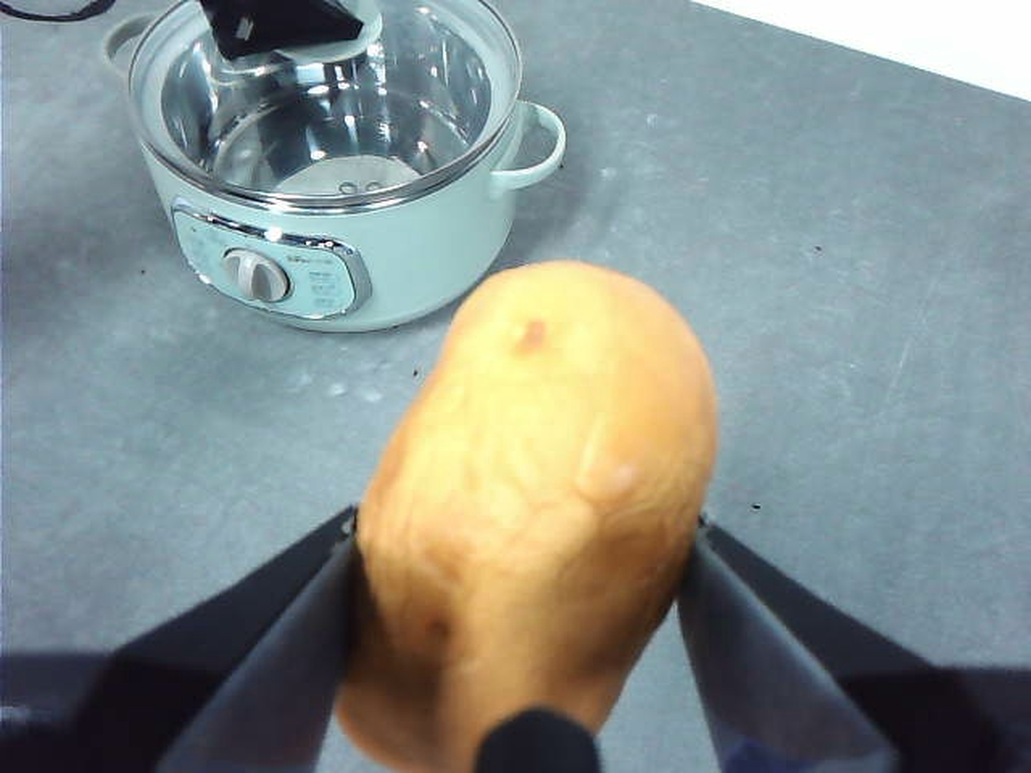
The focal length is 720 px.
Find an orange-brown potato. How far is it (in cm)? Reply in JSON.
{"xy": [542, 516], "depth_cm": 9.2}
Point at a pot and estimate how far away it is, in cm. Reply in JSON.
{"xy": [401, 272], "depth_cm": 45.3}
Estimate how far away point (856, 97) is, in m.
0.704
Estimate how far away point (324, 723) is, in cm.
10.8
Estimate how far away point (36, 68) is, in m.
0.624
